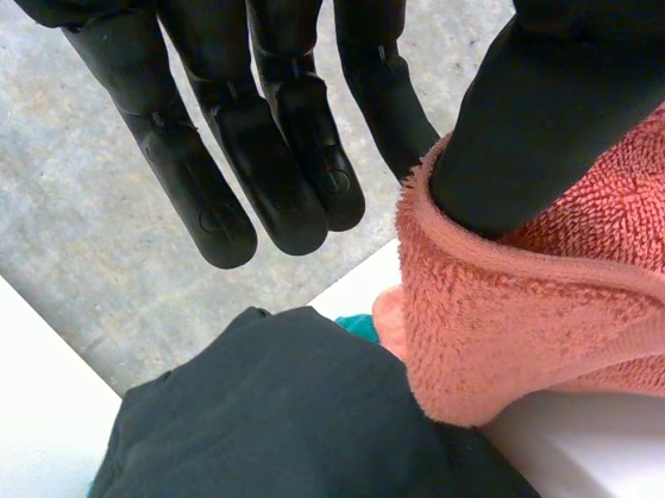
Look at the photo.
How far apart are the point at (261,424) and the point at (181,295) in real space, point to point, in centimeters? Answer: 42.8 centimeters
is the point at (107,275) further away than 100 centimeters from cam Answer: No
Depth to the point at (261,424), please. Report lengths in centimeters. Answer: 26.1 centimeters
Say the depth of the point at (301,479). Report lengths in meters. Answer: 0.215 meters
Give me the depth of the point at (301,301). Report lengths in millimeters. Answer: 687 millimeters
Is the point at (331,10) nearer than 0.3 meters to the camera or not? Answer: No
